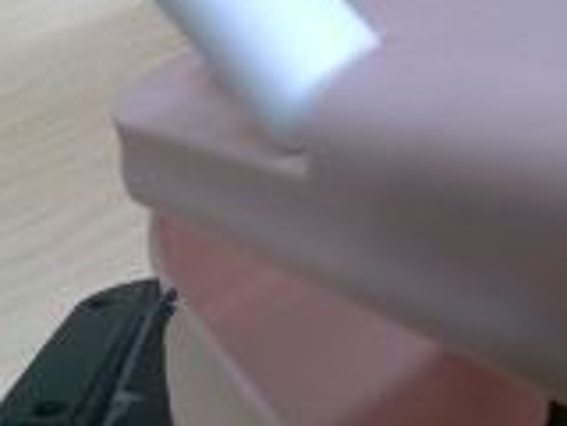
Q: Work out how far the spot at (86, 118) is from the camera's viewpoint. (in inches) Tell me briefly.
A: In this image, the depth of the spot at (86, 118) is roughly 13 in.
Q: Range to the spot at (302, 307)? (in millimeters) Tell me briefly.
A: In this image, the depth of the spot at (302, 307) is roughly 302 mm.
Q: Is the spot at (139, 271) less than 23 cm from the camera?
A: No.
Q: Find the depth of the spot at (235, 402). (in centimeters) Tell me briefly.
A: In this image, the depth of the spot at (235, 402) is roughly 20 cm.
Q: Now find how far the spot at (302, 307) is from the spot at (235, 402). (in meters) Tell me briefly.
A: Going straight from the spot at (235, 402) to the spot at (302, 307) covers 0.11 m.
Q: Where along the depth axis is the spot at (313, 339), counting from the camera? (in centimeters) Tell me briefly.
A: From where the picture was taken, the spot at (313, 339) is about 30 cm away.
